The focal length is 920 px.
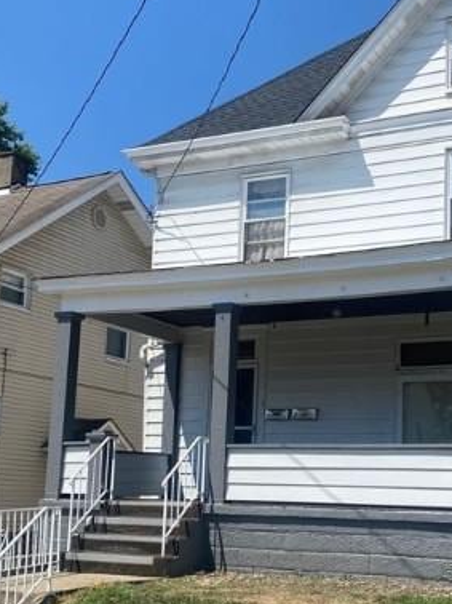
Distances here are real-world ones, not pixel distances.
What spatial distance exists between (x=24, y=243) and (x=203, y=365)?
7.33m

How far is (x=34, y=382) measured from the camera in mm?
20725

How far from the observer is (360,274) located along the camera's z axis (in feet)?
37.4

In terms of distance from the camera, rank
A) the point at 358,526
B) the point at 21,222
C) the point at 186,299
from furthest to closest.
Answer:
the point at 21,222
the point at 186,299
the point at 358,526

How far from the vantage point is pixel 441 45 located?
14.3m

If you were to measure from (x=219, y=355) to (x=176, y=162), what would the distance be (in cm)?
523

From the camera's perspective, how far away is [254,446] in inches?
452

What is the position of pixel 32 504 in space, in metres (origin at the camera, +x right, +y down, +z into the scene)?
(-4.23, 4.44, 20.32)

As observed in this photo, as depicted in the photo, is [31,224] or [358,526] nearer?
[358,526]

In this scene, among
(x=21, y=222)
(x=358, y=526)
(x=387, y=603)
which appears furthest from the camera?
(x=21, y=222)

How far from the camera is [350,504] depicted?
10.7 m

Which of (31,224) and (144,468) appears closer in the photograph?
(144,468)

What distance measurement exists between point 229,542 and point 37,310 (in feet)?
36.5

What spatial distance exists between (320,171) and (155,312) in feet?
12.4

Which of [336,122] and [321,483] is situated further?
[336,122]

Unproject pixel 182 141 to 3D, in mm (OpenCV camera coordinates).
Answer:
(-707, -2681, 15951)

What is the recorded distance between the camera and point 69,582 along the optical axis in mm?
9904

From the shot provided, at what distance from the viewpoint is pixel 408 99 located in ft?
47.0

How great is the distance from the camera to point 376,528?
10296 mm

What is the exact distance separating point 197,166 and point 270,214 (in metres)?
1.65

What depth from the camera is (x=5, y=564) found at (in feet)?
32.0

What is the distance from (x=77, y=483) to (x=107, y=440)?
690mm

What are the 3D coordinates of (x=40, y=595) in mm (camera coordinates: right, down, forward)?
(-1842, 2915, 9132)
